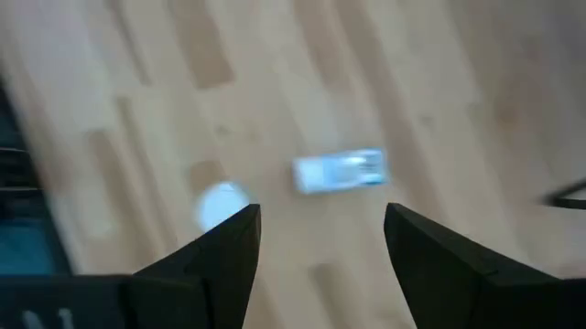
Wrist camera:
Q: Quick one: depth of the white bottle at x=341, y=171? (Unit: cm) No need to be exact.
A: Along the camera's viewing axis, the white bottle at x=341, y=171 is 28 centimeters out.
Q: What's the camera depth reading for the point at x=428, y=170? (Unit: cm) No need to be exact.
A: The point at x=428, y=170 appears at a camera distance of 34 centimeters.
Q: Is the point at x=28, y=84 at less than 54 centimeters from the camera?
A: Yes.
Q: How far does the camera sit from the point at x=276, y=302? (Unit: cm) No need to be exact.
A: Judging by eye, the point at x=276, y=302 is 32 centimeters from the camera.
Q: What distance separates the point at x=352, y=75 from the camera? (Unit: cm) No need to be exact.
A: From the lens, the point at x=352, y=75 is about 34 centimeters away.
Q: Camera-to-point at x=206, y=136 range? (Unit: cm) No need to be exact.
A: Along the camera's viewing axis, the point at x=206, y=136 is 33 centimeters out.
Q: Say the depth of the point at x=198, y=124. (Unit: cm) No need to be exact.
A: From the viewpoint of this photo, the point at x=198, y=124 is 33 centimeters away.
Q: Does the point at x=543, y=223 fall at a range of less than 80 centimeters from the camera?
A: Yes.
